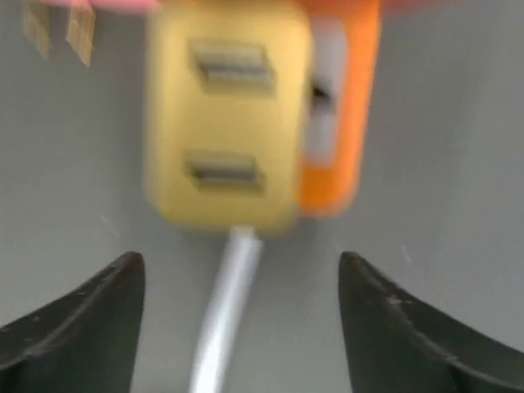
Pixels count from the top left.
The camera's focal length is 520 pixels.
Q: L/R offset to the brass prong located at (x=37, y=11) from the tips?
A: left by 5.8 centimeters
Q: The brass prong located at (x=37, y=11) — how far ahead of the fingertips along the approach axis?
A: 5.4 centimeters
